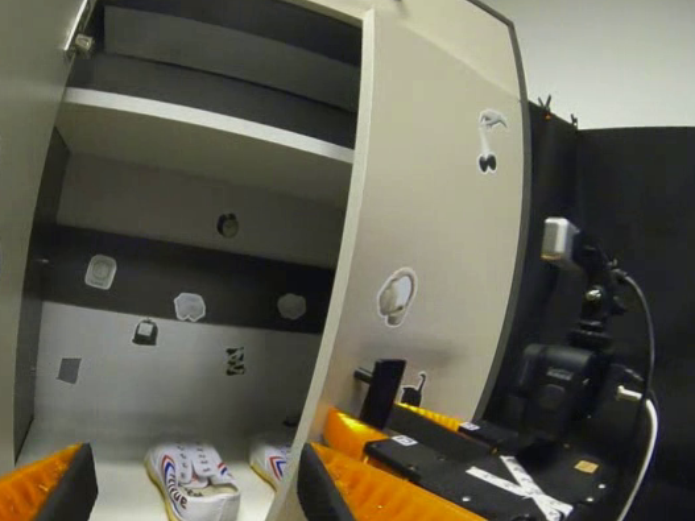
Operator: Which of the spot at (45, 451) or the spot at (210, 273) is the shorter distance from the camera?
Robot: The spot at (45, 451).
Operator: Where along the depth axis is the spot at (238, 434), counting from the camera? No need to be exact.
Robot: About 0.59 m.
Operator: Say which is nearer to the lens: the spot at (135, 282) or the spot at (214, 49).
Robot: The spot at (214, 49).
